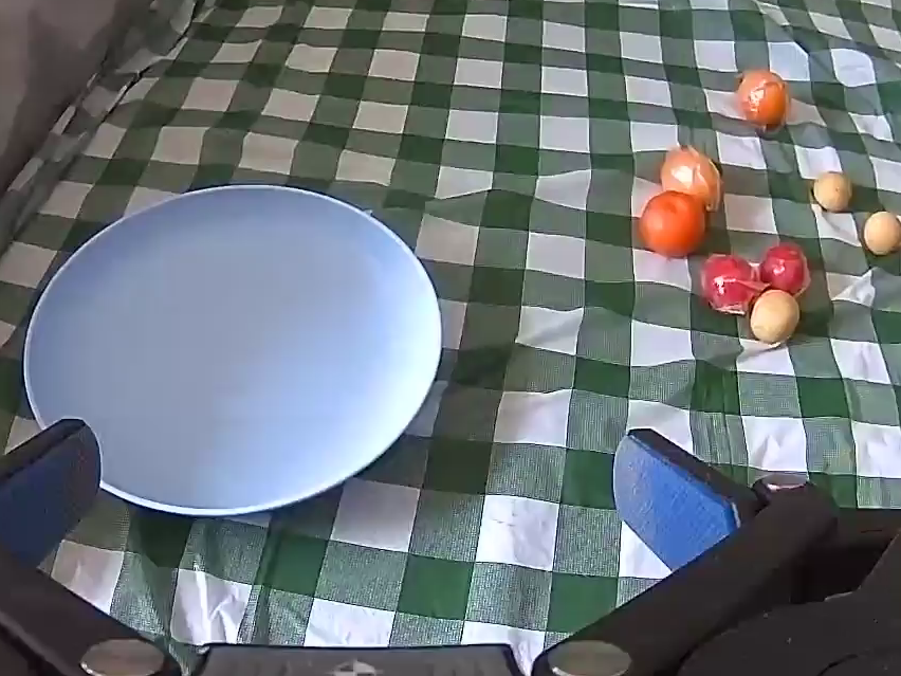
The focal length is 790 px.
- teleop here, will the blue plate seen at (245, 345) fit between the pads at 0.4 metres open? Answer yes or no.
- yes
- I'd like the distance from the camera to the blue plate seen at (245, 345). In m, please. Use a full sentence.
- From the viewpoint of this photo, the blue plate seen at (245, 345) is 0.383 metres away.
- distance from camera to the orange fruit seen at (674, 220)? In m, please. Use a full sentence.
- The orange fruit seen at (674, 220) lies at roughly 0.416 metres from the camera.
